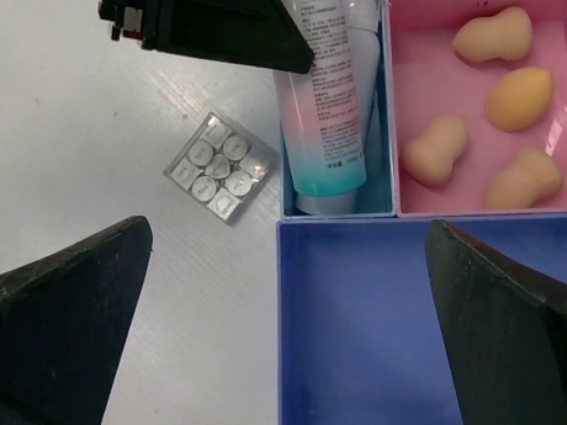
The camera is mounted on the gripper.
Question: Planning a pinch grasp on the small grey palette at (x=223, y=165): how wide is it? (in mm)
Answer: 73 millimetres

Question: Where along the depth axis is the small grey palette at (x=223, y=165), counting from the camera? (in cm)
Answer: 39.0 centimetres

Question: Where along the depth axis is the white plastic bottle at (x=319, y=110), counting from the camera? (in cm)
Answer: 26.5 centimetres

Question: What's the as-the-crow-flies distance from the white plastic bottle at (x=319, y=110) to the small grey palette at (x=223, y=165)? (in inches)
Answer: 5.8 inches

